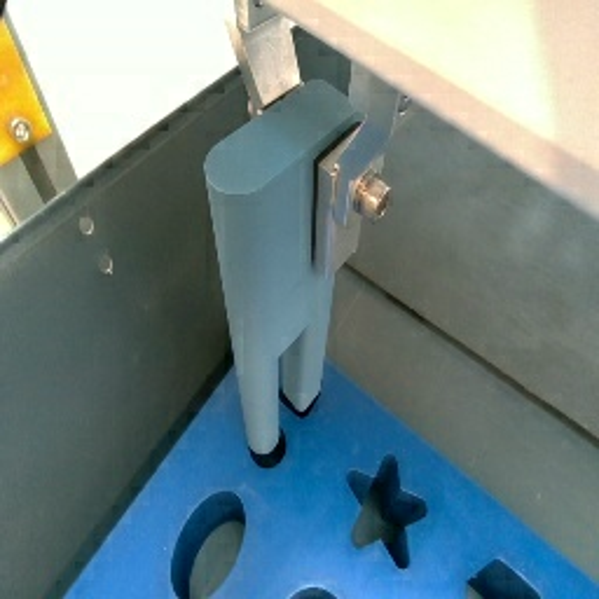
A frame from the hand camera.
In camera coordinates, the point at 394,396 has a depth of 11.4 inches.
The point at 394,202 is more remote from the camera than the point at 317,120 by 8.2 inches.
Measured from the camera, the point at 373,448 is 8.6 inches away.
The estimated depth of the point at 471,412 from the camera is 11.3 inches.
The point at 487,286 has a depth from the camera of 11.7 inches.
From where the picture was taken, the point at 513,143 is about 2.5 inches away.
